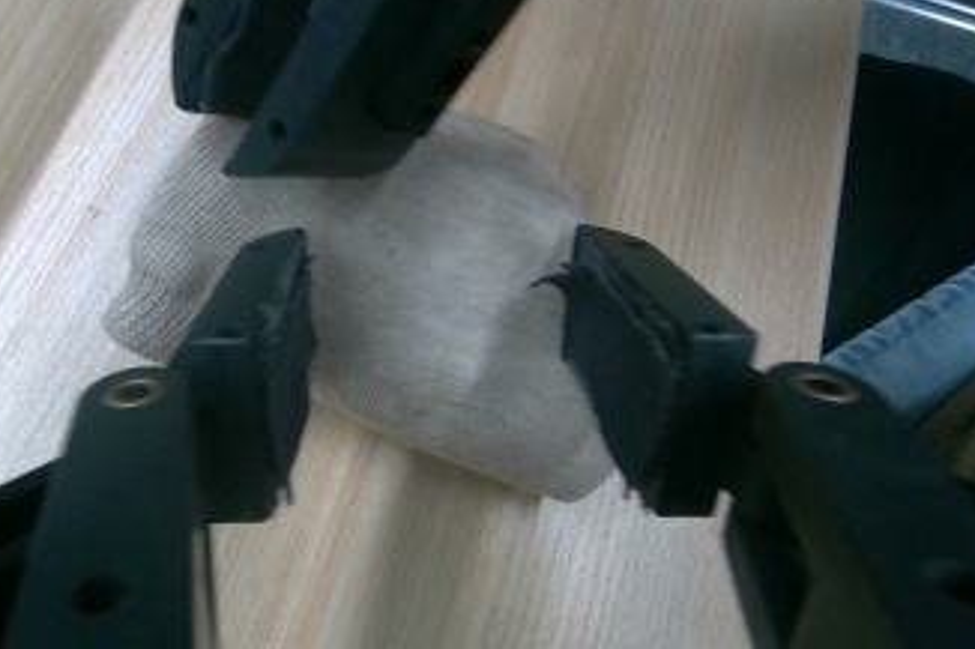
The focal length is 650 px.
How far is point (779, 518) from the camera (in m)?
0.067
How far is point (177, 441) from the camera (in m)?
0.064
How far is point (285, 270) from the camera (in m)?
0.087
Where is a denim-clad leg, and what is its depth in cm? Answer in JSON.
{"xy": [943, 336], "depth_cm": 21.0}
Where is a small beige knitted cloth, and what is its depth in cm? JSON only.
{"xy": [435, 336], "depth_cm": 10.8}
